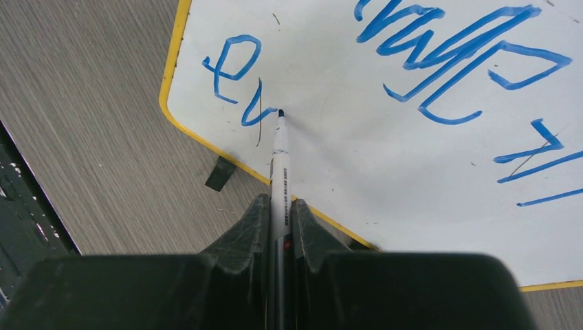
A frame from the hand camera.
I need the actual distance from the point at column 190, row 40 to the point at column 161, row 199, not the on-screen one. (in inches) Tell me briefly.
They're about 5.4 inches apart.
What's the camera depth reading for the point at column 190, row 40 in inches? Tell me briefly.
Approximately 6.2 inches.
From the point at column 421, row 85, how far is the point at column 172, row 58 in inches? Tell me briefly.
That's roughly 5.3 inches.
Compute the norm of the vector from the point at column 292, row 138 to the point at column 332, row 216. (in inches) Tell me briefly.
~3.4 inches
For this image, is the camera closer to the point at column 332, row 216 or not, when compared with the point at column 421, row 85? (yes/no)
No
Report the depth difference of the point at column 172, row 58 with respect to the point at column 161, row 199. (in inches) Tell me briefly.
Depth difference is -2.9 inches.
